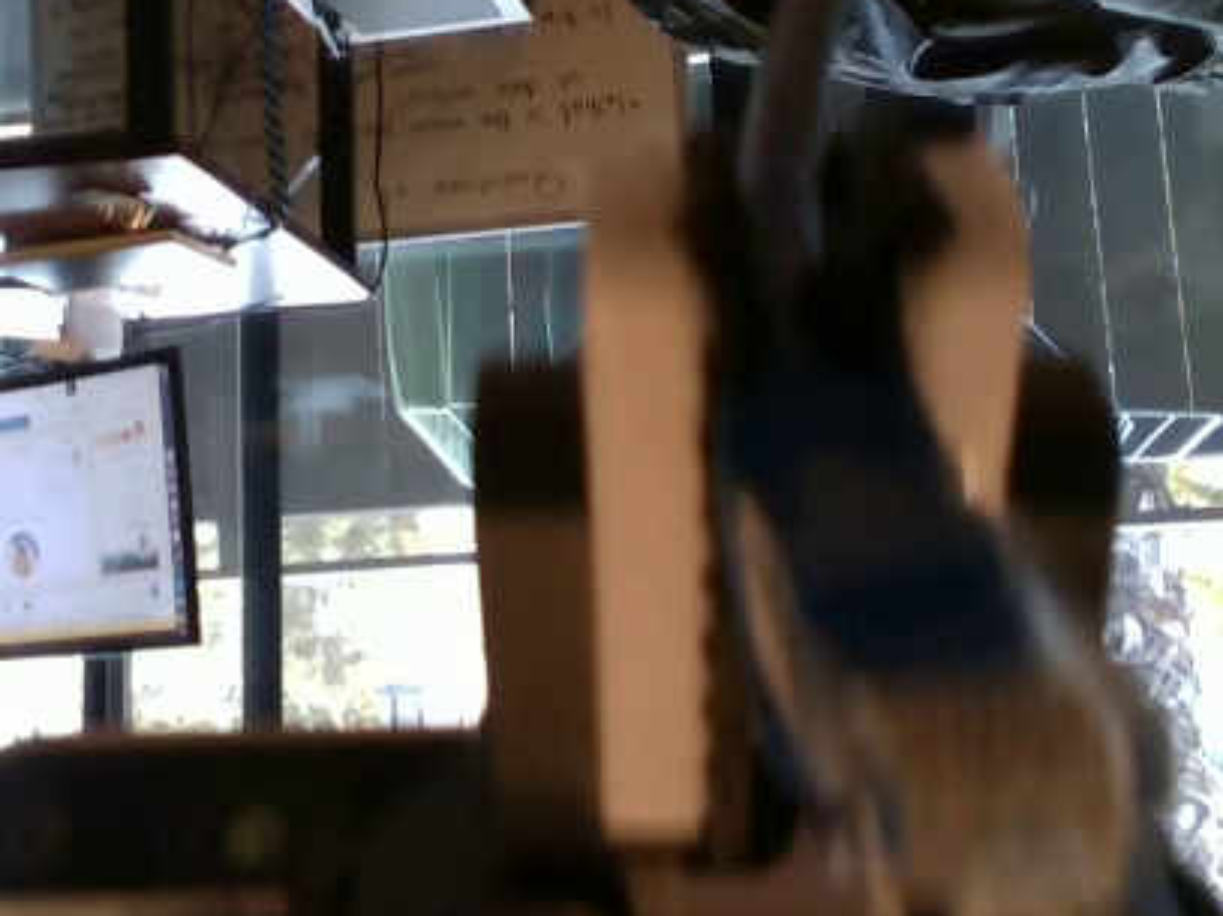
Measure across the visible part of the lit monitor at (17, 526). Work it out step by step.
True size ≈ 29.0 cm
Edge pixels: (6, 381), (27, 657)
Apparent size = √((27 - 6)² + (657 - 381)²) = 277 px
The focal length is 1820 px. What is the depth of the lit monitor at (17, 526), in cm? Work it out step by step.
Distance = focal length × true size / apparent size = 1820 × 29.0 / 277 = 190.5 cm
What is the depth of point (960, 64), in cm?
200.3
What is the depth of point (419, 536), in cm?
285.8
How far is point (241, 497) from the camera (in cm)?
277.1
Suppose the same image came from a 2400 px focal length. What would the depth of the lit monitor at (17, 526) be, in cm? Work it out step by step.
Distance = focal length × true size / apparent size = 2400 × 29.0 / 277 = 251.3 cm
